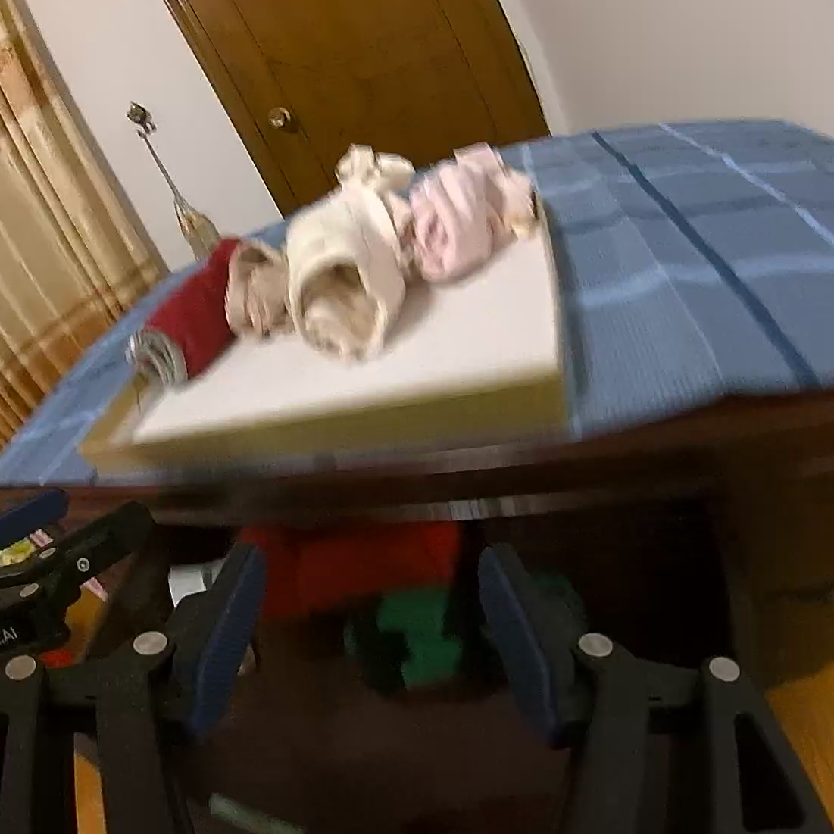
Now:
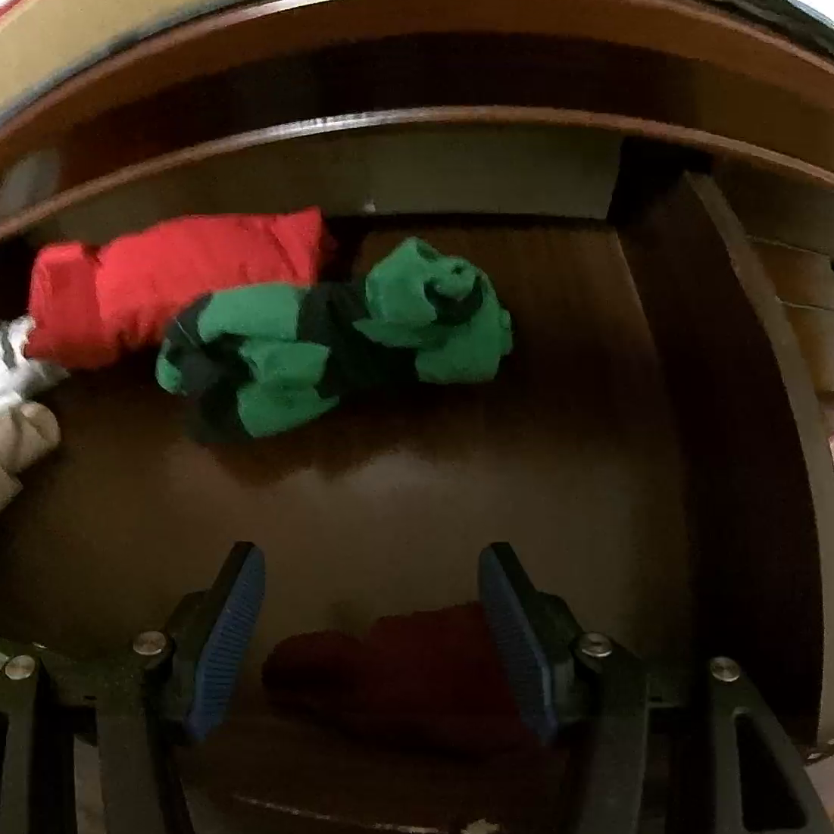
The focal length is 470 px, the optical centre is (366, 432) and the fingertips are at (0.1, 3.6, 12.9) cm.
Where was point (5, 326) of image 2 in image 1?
[207, 569]
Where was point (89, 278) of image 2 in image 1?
[287, 564]
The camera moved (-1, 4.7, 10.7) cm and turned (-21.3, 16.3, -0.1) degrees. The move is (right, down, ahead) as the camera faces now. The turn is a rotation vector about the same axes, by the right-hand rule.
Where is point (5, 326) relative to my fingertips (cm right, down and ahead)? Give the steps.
In image 1: (207, 569)
Lens distortion: too large to triangulate
Depth by eye: about 21.1 cm
Right of the camera: about -21.3 cm
Down from the camera: about -6.3 cm
Offset = (right, down, depth) - fingertips = (-21.3, -6.3, 21.1) - (0.1, 3.6, 12.9) = (-21.4, -9.9, 8.2) cm
Would the fingertips close on that exact spot? no
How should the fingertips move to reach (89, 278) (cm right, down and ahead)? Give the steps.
In image 1: (287, 564)
Lens distortion: too large to triangulate
Depth by eye: about 17.4 cm
Right of the camera: about -12.3 cm
Down from the camera: about -6.8 cm
Offset = (right, down, depth) - fingertips = (-12.3, -6.8, 17.4) - (0.1, 3.6, 12.9) = (-12.4, -10.4, 4.5) cm
Would the fingertips close on that exact spot? no
